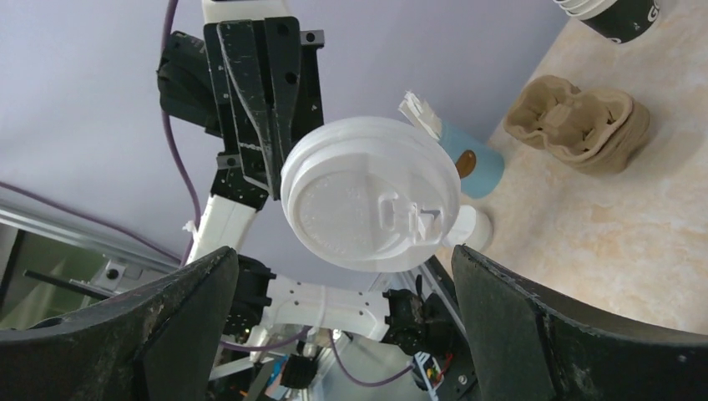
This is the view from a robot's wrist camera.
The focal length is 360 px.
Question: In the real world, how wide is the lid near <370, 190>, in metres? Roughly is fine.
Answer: 0.08 m

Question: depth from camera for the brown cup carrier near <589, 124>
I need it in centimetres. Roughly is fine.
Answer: 51 cm

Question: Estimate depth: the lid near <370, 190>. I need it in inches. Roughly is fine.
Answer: 6 in

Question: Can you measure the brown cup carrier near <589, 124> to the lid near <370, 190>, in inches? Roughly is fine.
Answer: 20 in

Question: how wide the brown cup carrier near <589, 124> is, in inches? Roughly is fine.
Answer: 4 in

